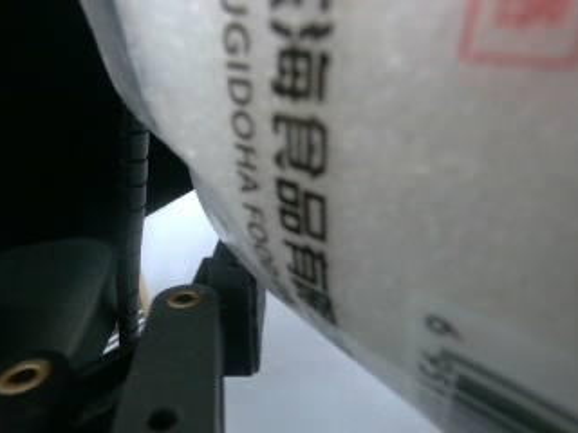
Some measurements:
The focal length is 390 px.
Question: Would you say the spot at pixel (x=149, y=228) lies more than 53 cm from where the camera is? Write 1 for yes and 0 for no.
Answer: 0

